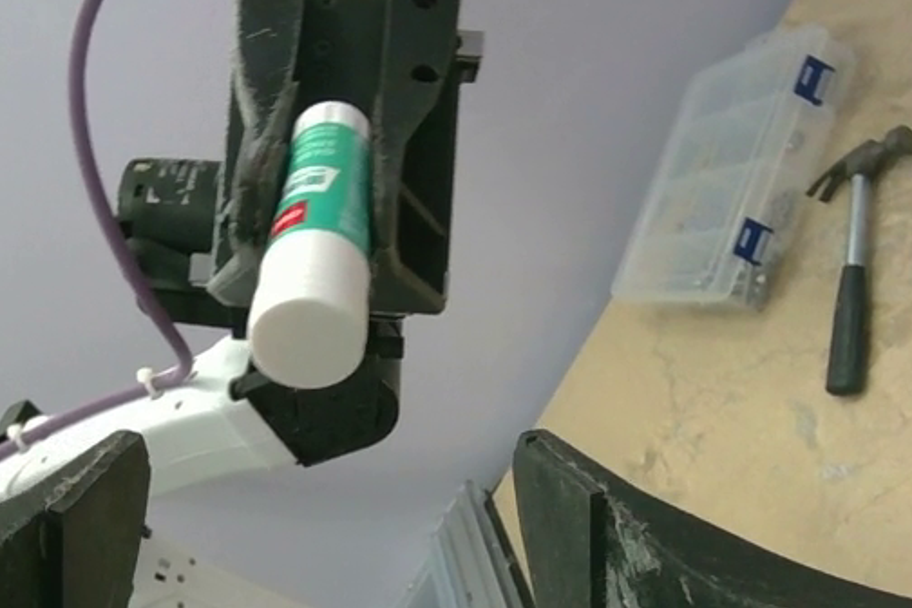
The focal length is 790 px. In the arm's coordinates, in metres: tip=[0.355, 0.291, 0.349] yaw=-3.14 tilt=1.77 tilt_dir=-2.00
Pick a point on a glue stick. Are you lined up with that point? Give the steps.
Glue stick: pixel (306, 328)
Going straight down, the gripper lands: right of the image
Error right in the image ≈ 0.033 m, ignoring height (the point only appears left of the landing spot because of the viewpoint)
Error up in the image ≈ -0.012 m
Image right, in the arm's axes = (cos(yaw), sin(yaw)) = (cos(-3.14), sin(-3.14)) = (-1.000, -0.002)
Image up, in the arm's axes = (-sin(yaw), cos(yaw)) = (0.002, -1.000)
Move = error right × image right + error up × image up = 0.033 × (-1.000, -0.002) + (-0.012) × (0.002, -1.000) = (-0.033, 0.012) m
New position = tip + move = (0.355, 0.291) + (-0.033, 0.012) = (0.322, 0.303) m
Distance to move = √((-0.033)² + 0.012²) = 0.035 m
Lined up (within 0.02 m)? 0.035 ≥ 0.02, so no
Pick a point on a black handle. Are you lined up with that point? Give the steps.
Black handle: pixel (851, 319)
Going straight down, the gripper lands: right of the image
Error right in the image ≈ 0.082 m, ignoring height (the point only appears left of the landing spot because of the viewpoint)
Error up in the image ≈ 0.300 m
Image right, in the arm's axes = (cos(yaw), sin(yaw)) = (cos(-3.14), sin(-3.14)) = (-1.000, -0.002)
Image up, in the arm's axes = (-sin(yaw), cos(yaw)) = (0.002, -1.000)
Move = error right × image right + error up × image up = 0.082 × (-1.000, -0.002) + 0.300 × (0.002, -1.000) = (-0.081, -0.300) m
New position = tip + move = (0.355, 0.291) + (-0.081, -0.300) = (0.274, -0.009) m
Distance to move = √((-0.081)² + (-0.300)²) = 0.311 m
Lined up (within 0.02 m)? 0.311 ≥ 0.02, so no
